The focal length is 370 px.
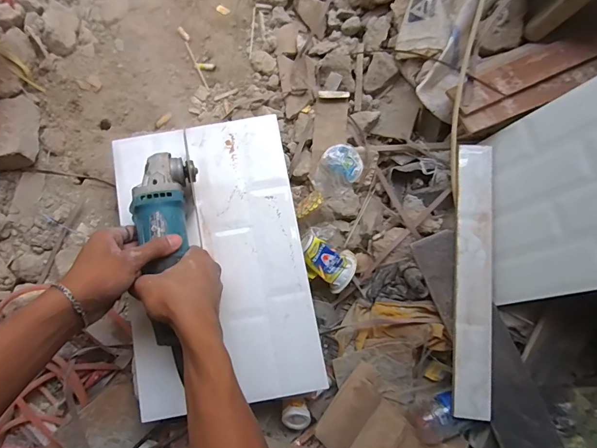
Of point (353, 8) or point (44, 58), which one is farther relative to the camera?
point (353, 8)

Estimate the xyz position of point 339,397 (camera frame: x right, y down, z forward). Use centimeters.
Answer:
(5.7, 25.1, 53.0)

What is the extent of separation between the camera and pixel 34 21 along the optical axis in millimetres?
585

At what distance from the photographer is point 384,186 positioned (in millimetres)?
654

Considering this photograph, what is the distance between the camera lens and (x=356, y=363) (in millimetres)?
565

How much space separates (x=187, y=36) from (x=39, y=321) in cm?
57.3

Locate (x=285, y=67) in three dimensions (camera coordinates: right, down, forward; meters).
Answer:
(-0.027, -0.286, 0.695)

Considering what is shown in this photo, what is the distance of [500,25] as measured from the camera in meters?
0.616

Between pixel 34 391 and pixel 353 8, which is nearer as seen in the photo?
pixel 34 391

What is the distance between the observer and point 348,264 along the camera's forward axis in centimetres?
58.4

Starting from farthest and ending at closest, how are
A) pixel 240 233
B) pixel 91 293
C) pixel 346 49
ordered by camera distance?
pixel 346 49
pixel 240 233
pixel 91 293

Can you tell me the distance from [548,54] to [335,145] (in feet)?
1.093

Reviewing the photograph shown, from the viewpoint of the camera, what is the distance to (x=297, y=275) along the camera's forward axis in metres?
0.515

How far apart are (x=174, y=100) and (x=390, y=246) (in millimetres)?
458

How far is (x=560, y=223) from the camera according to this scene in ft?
1.656

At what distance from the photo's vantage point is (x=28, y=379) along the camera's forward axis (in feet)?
1.116

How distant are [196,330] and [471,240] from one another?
0.420m

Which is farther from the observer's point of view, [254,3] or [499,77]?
[254,3]

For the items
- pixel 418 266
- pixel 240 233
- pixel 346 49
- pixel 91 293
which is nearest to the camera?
pixel 91 293

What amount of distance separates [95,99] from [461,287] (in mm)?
675

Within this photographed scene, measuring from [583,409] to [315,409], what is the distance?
41.1cm

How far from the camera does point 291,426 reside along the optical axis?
52.2 cm

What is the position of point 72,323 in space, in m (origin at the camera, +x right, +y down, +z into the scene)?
(-0.237, 0.104, 0.361)
